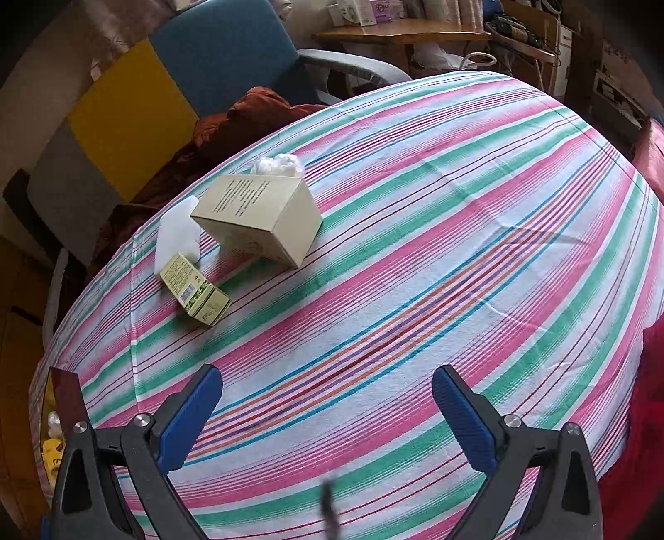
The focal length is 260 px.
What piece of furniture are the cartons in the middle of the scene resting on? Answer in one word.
Table
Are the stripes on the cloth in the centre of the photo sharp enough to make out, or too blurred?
They are sharp enough to make out clearly.
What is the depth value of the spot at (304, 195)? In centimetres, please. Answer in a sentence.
From where the picture was taken, the spot at (304, 195) is about 18.2 cm away.
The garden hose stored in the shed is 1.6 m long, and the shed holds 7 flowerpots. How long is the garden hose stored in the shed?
The garden hose is 1.6 m long.
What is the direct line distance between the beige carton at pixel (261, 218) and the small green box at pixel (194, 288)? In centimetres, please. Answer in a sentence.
The vector from the beige carton at pixel (261, 218) to the small green box at pixel (194, 288) has a length of 7.9 cm.
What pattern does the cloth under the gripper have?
Multicoloured stripes
